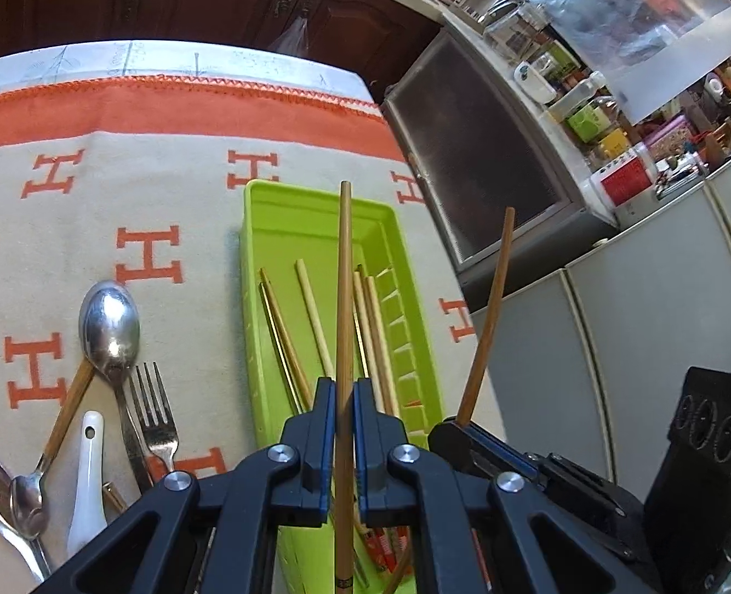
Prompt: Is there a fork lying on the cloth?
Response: Yes, a metal fork is lying on the cloth.

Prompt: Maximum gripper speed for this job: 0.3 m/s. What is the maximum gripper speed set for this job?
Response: The maximum gripper speed is 0.3 m/s.

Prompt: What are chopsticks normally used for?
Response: Picking up and eating food

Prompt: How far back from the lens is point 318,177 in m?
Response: 0.30

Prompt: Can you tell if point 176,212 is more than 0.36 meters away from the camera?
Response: No.

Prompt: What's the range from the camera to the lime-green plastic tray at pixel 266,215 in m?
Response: 0.23

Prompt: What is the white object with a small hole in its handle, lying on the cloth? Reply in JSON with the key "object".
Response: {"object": "spoon"}

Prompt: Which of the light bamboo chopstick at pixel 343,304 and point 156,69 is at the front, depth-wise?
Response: light bamboo chopstick at pixel 343,304

